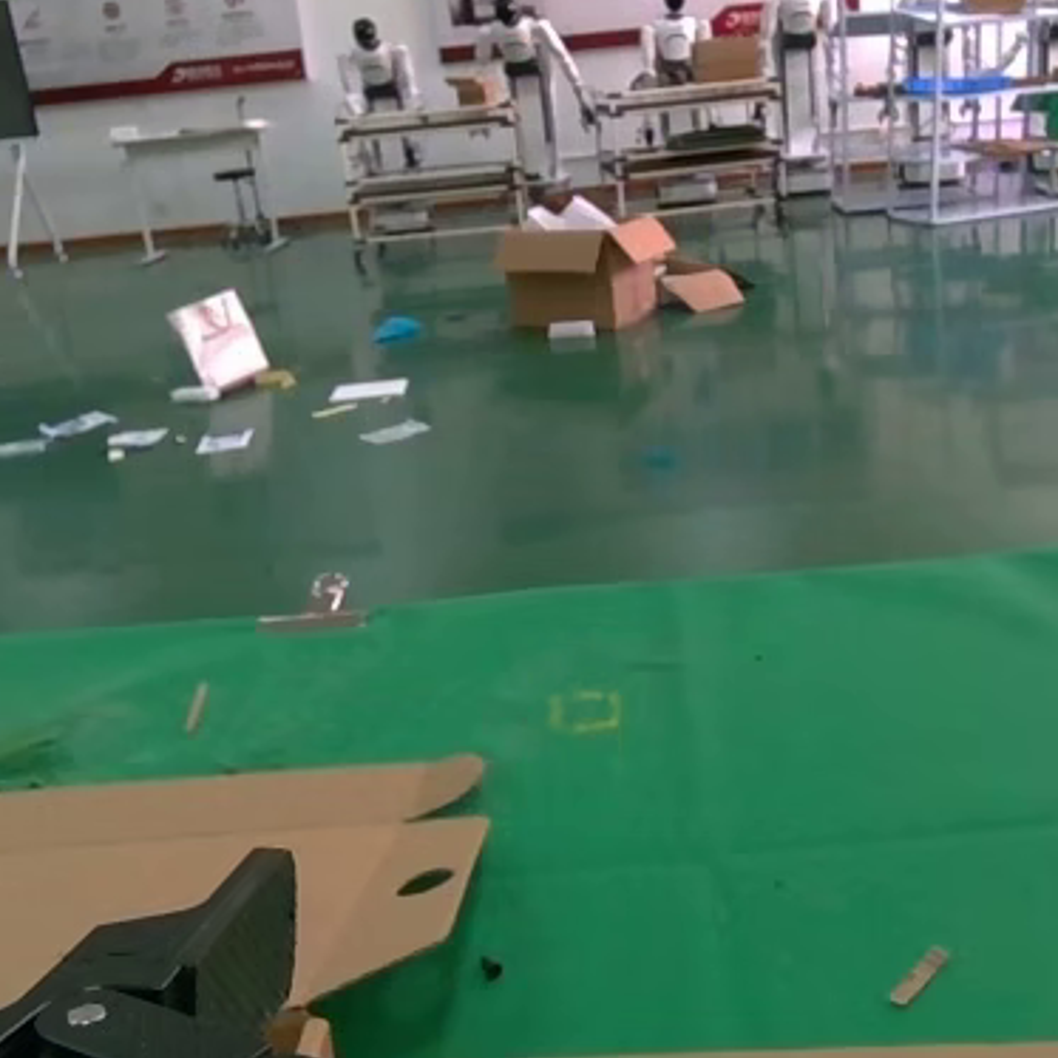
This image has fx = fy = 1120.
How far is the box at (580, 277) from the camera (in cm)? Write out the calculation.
Actual size ≈ 58.9 cm
Edges: (507, 283), (654, 271)
Apparent size = √((654 − 507)² + (283 − 271)²) = 147 px
Distance = focal length × actual size ÷ apparent size = 1120 × 58.9 ÷ 147 = 448.8 cm
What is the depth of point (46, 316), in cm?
555.7
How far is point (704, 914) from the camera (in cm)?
47.2
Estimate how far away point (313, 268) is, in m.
6.239
